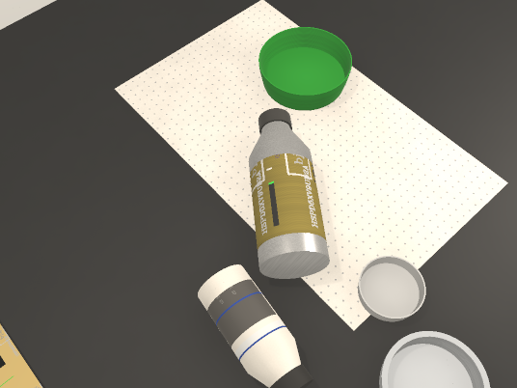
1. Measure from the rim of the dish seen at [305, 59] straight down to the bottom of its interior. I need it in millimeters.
23 mm.
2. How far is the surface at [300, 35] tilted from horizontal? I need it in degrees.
82°.
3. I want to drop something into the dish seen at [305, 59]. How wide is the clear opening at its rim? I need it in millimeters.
92 mm.
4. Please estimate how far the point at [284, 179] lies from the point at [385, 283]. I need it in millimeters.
120 mm.
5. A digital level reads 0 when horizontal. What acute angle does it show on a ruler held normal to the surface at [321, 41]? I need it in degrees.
9°.
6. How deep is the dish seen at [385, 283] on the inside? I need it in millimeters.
11 mm.
